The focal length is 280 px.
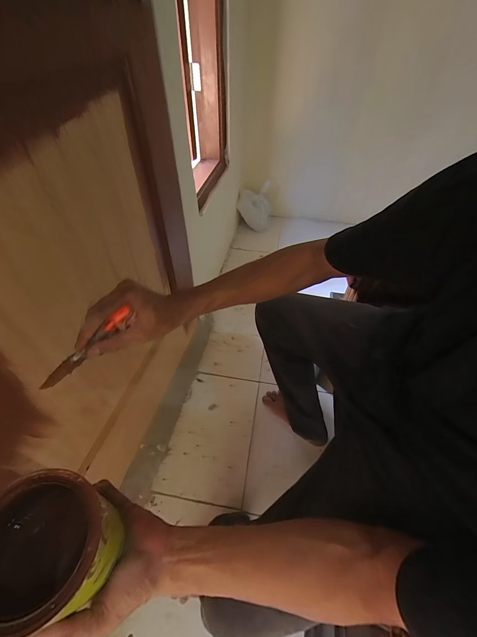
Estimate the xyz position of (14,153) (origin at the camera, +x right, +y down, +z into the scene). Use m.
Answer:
(-0.255, -0.187, 0.318)

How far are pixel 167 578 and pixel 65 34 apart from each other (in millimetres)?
761

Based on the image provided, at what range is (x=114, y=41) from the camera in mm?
437

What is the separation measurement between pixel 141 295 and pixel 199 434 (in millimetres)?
660

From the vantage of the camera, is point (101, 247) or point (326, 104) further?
point (326, 104)

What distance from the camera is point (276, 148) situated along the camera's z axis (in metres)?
1.218

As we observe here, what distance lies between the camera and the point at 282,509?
0.415 m

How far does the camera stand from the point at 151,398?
809mm

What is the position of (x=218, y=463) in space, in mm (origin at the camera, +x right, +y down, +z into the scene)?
(-58, 425, 818)

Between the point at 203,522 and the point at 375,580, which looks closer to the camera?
the point at 375,580

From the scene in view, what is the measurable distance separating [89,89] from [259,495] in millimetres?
999

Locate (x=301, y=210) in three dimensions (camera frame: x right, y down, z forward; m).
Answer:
(0.365, -0.626, 1.617)

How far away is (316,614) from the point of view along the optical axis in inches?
10.96

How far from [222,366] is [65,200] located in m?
0.746

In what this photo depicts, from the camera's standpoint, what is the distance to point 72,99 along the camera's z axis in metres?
0.540

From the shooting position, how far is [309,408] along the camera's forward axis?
2.614 feet

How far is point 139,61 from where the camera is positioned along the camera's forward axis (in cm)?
47.4

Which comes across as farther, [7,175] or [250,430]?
[250,430]

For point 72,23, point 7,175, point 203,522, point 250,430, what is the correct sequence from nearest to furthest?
point 7,175 → point 72,23 → point 203,522 → point 250,430

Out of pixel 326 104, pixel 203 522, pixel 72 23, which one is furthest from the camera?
pixel 326 104

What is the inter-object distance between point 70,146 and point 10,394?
0.364m

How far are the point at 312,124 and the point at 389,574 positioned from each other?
50.80 inches

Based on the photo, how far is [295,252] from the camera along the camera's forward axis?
42.5 centimetres
